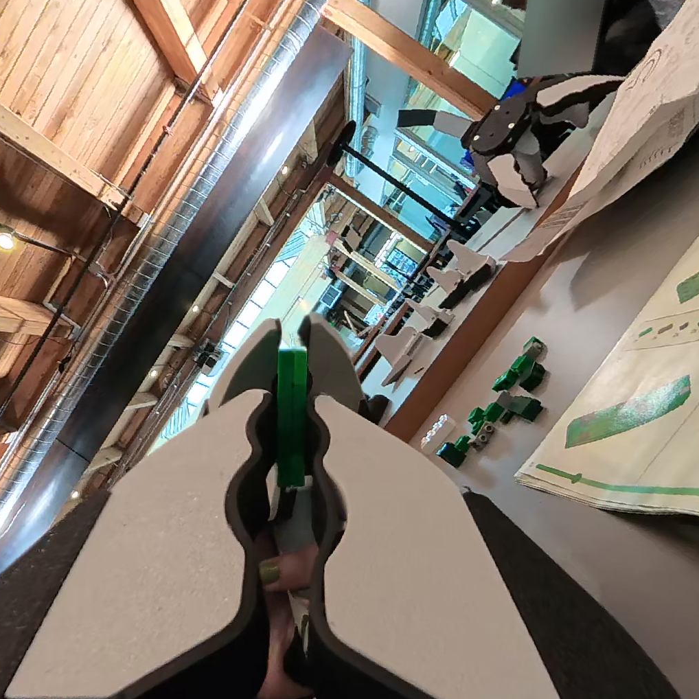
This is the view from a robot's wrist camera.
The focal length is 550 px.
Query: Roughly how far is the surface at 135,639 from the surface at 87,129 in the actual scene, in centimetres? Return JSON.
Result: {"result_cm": 500.8}
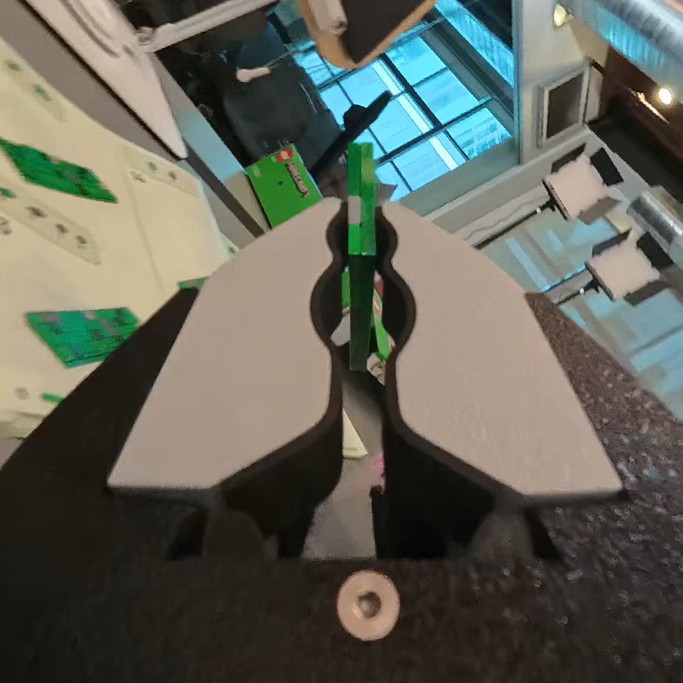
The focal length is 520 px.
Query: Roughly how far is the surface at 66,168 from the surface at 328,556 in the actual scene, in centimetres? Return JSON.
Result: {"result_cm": 22.9}
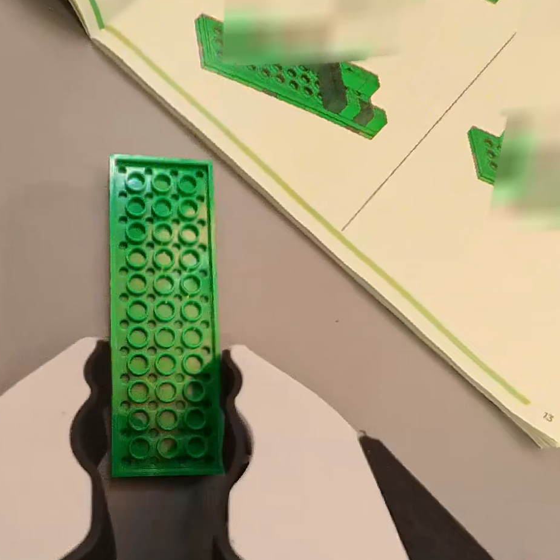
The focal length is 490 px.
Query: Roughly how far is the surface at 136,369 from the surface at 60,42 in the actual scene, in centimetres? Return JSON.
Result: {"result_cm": 11.0}
